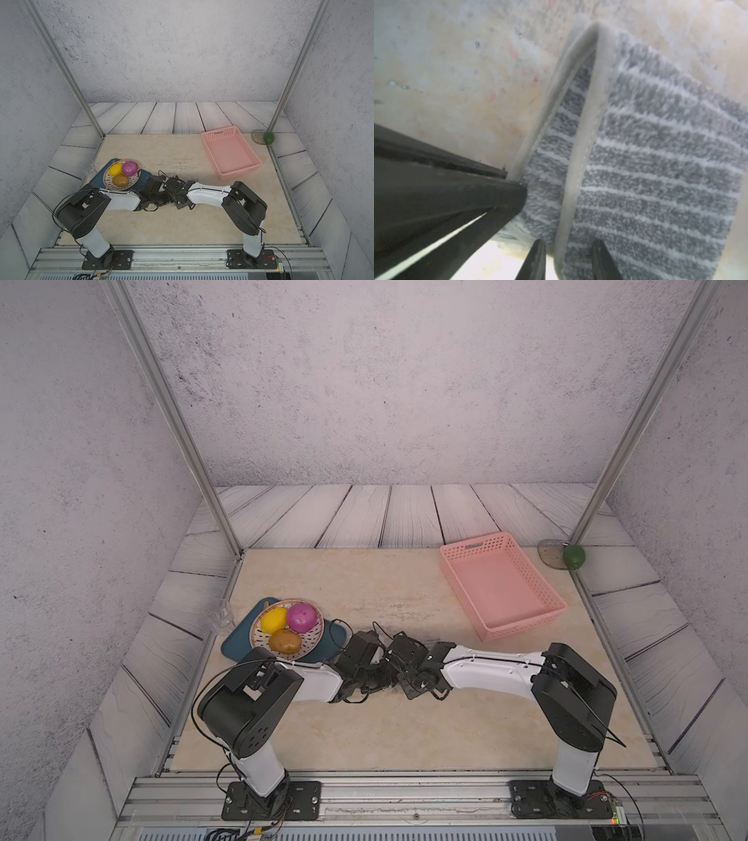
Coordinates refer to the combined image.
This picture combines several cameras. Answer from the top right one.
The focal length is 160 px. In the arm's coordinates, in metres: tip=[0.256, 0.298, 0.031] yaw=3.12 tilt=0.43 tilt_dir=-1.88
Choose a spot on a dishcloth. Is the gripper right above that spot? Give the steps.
Dishcloth: at (657, 161)
Where the gripper would land: (575, 238)
Gap right in the image ≈ 0.039 m
Gap up in the image ≈ 0.045 m
Image right, in the arm's axes = (cos(yaw), sin(yaw)) = (cos(3.12), sin(3.12)) = (-1.000, 0.022)
Image up, in the arm's axes = (-sin(yaw), cos(yaw)) = (-0.022, -1.000)
Move = gap right × image right + gap up × image up = 0.039 × (-1.000, 0.022) + 0.045 × (-0.022, -1.000) = (-0.040, -0.044) m
Target = tip + move = (0.256, 0.298) + (-0.040, -0.044) = (0.216, 0.254) m
Length of the move = √((-0.040)² + (-0.044)²) = 0.059 m
Lined up (within 0.02 m)? 0.059 ≥ 0.02, so no
